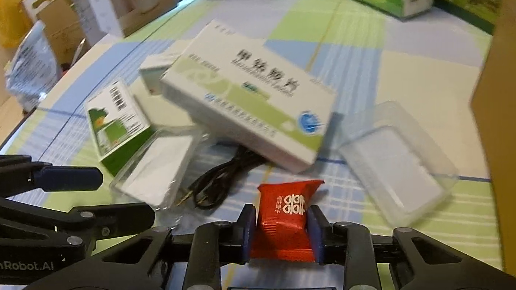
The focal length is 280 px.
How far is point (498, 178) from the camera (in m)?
0.167
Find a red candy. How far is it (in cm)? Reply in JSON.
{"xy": [284, 219], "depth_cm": 13.3}
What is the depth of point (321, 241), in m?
0.100
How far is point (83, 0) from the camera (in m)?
0.786
